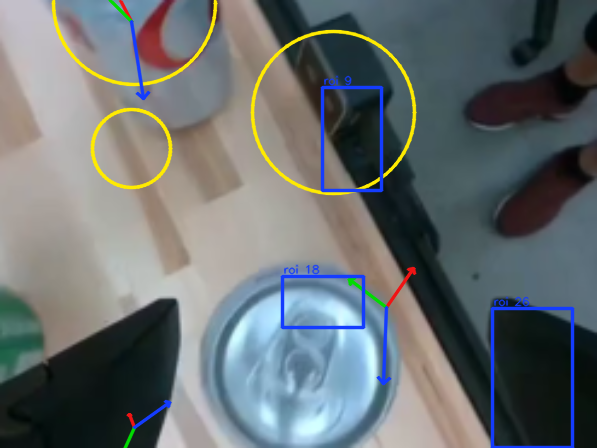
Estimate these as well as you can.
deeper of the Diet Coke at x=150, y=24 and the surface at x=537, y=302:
The surface at x=537, y=302
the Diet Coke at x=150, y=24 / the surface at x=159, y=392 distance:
0.146 meters
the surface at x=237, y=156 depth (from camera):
0.287 meters
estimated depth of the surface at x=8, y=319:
0.232 meters
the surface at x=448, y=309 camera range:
0.282 meters
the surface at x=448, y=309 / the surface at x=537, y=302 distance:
0.873 meters
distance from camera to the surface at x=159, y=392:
0.091 meters
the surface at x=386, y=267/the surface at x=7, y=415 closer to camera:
The surface at x=7, y=415
